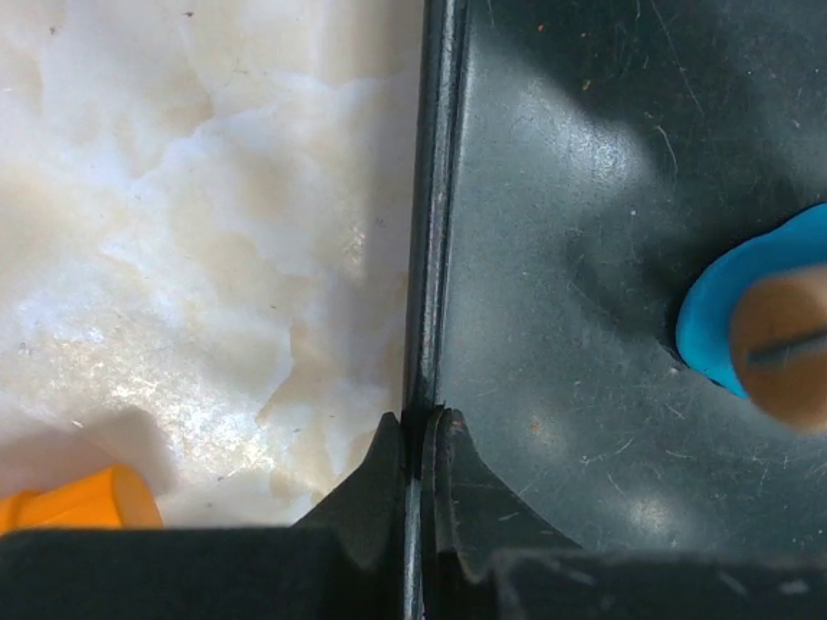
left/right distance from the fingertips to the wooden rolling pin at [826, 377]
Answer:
Right: 91 millimeters
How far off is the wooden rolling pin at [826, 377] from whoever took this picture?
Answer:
141 millimeters
